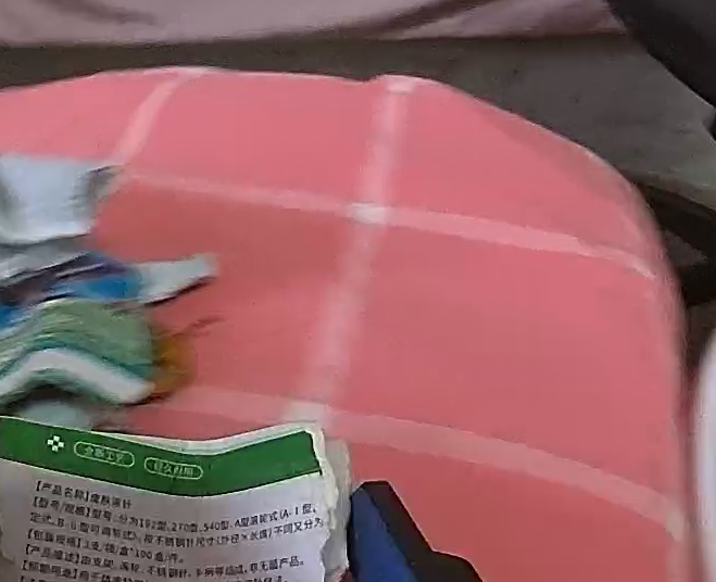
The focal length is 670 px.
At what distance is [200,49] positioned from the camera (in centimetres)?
102.2

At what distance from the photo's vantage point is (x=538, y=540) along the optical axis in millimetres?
142

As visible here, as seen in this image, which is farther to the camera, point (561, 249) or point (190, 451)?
point (561, 249)

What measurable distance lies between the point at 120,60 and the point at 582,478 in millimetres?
1120

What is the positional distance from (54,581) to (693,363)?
213mm

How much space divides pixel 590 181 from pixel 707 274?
0.580m

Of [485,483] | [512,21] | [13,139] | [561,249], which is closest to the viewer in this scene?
[485,483]

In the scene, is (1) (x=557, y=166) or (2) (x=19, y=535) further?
(1) (x=557, y=166)

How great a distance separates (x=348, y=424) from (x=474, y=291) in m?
0.068

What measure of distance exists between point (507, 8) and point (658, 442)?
0.877 metres

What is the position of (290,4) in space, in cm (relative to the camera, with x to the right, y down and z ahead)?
(-8.0, -42.7, 93.6)

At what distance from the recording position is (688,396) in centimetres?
20.0

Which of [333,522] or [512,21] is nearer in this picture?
[333,522]

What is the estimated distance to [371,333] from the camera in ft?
0.624

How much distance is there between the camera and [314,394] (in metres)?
0.170

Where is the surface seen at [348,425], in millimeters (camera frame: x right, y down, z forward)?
(-2, 33, 163)

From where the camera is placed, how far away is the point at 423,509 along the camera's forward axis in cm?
14.6

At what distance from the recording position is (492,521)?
145 millimetres

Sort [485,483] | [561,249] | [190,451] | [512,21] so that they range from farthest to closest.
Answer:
[512,21] → [561,249] → [485,483] → [190,451]

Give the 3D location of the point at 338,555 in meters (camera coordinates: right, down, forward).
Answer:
(-0.002, 0.046, 0.112)

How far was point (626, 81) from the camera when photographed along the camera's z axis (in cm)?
103.0

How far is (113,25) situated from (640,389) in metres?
1.010

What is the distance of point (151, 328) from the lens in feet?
0.583
